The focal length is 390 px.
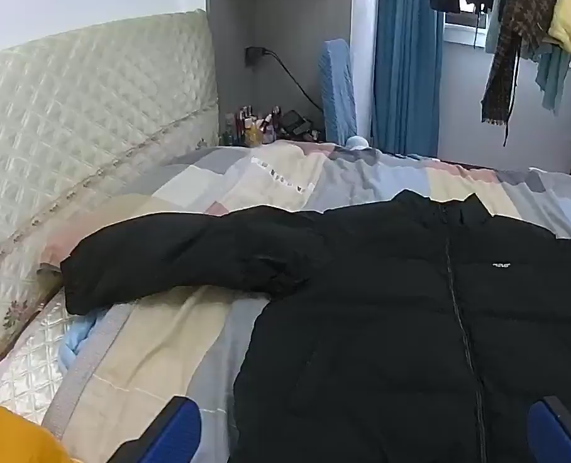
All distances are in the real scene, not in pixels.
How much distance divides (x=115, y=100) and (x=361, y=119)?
1.38 m

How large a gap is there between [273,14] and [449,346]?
1537 mm

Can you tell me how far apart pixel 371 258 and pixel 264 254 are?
0.19 m

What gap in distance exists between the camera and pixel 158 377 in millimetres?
501

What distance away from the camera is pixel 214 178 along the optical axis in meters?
0.91

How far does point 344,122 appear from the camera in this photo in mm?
1425

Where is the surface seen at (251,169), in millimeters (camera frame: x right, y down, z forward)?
(-85, -152, 948)

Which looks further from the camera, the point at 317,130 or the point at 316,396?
the point at 317,130

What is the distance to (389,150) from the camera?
7.681 feet

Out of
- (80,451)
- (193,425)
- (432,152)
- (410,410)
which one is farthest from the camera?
(432,152)

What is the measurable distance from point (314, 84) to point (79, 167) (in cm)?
108.1

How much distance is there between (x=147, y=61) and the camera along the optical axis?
946mm

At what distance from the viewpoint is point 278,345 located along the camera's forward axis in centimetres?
48.7

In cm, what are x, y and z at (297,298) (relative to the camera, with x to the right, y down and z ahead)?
(1.8, 10.1, 58.4)

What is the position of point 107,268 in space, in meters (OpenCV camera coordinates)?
(-0.306, 0.052, 0.608)

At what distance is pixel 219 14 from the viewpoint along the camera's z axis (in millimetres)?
1271

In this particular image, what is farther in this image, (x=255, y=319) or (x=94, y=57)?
(x=94, y=57)

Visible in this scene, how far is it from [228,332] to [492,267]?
465mm

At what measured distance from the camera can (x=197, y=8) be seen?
3.865ft

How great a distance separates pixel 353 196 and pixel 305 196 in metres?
0.12

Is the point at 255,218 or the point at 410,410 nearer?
the point at 410,410

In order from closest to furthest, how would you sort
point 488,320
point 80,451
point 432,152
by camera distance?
point 80,451
point 488,320
point 432,152

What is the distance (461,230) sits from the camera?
70.4 centimetres
